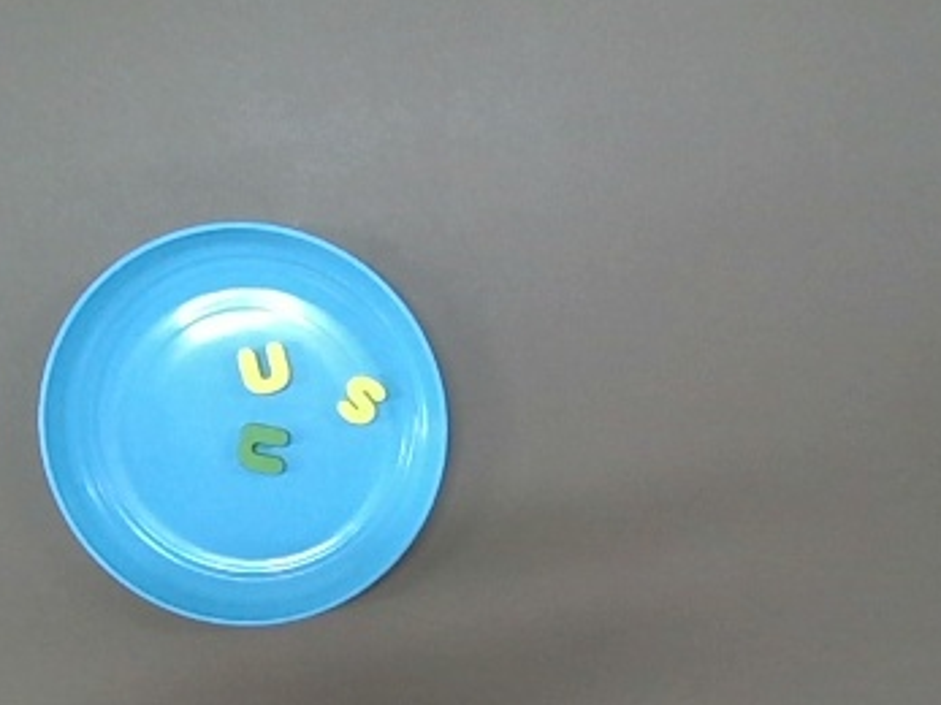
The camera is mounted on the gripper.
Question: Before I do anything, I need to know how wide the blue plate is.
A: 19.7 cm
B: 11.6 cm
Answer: A

